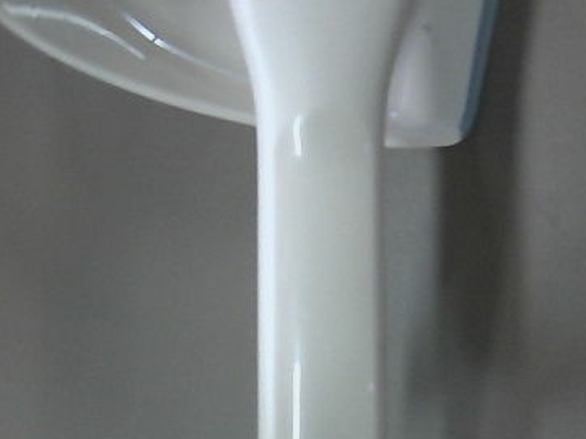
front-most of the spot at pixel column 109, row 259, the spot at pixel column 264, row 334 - The spot at pixel column 264, row 334
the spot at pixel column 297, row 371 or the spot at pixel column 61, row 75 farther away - The spot at pixel column 61, row 75
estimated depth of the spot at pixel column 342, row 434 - 12.8 cm
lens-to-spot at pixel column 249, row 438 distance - 25.1 cm
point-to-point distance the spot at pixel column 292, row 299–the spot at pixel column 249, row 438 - 13.5 cm
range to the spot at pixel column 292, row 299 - 13.1 cm
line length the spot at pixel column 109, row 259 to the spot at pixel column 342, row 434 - 15.5 cm
